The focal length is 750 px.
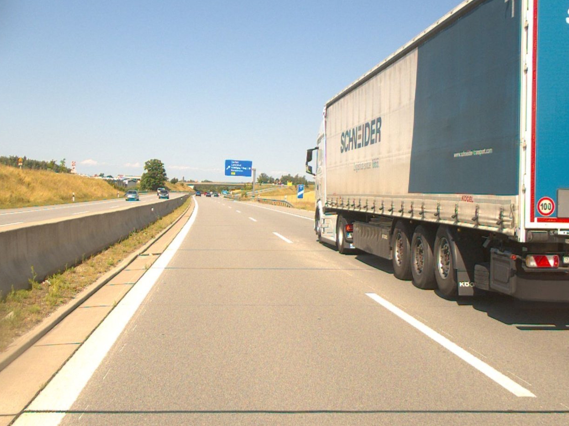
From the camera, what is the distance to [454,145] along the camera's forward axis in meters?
10.7

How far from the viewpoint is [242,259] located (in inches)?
678

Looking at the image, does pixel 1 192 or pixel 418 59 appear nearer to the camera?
pixel 418 59

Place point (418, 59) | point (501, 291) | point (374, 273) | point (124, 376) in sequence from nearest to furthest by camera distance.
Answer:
point (124, 376), point (501, 291), point (418, 59), point (374, 273)

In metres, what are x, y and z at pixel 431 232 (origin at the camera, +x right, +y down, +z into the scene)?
(2.39, 0.30, 12.36)

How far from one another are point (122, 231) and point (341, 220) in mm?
6876

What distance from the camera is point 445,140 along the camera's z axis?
11120mm

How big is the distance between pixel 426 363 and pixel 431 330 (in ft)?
5.88

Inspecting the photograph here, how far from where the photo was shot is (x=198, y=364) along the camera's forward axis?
672cm

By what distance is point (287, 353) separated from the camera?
7.20 meters

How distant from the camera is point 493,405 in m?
5.60

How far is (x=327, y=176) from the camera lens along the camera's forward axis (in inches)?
870

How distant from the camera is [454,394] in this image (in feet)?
19.5

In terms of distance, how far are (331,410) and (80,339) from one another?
358cm

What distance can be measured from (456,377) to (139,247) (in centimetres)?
1463

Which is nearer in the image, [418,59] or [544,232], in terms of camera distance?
[544,232]

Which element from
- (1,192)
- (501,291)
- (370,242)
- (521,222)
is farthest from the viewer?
(1,192)

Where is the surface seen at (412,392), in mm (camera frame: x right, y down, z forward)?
(996, 1345, 5983)

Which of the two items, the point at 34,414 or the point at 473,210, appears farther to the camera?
the point at 473,210

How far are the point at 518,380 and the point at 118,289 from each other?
23.5 feet

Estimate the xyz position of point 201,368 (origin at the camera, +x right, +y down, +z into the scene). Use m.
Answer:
(-0.73, 1.30, 6.54)

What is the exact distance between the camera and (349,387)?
596cm

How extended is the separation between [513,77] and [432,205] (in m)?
3.36
